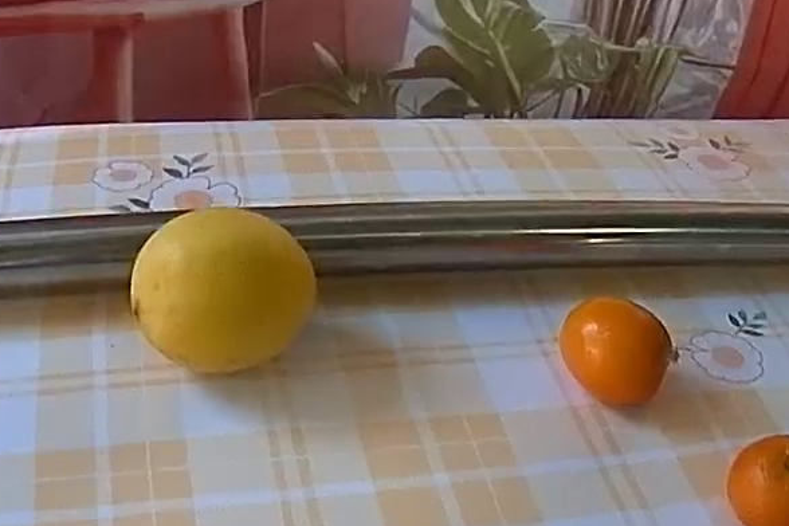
the lemon located at 219,291 width (real) (m) = 0.057
the lemon located at 219,291 ↔ the long metal pole located at 55,255 distance (m) = 0.080
camera depth of the lemon located at 219,291 (m) = 0.307
the long metal pole located at 55,255 observed depth (m) = 0.339
